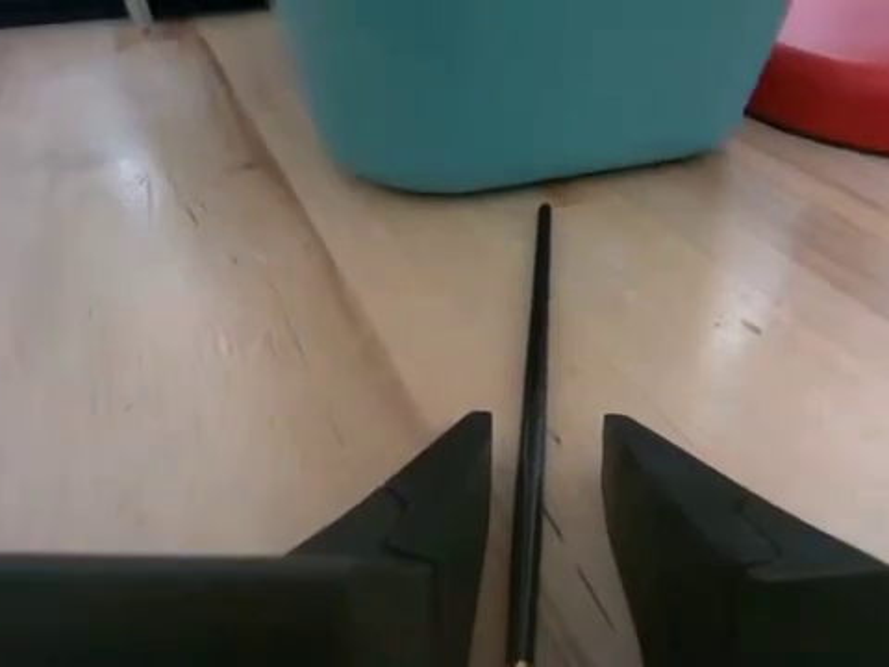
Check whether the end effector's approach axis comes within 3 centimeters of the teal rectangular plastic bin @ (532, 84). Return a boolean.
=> False
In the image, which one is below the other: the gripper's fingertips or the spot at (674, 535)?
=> The spot at (674, 535).
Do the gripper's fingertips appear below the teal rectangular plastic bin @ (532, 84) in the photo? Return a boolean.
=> True.
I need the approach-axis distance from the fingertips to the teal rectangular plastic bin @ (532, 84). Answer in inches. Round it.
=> 4 inches.
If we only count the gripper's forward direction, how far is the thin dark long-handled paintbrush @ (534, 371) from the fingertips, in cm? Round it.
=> 3 centimeters.
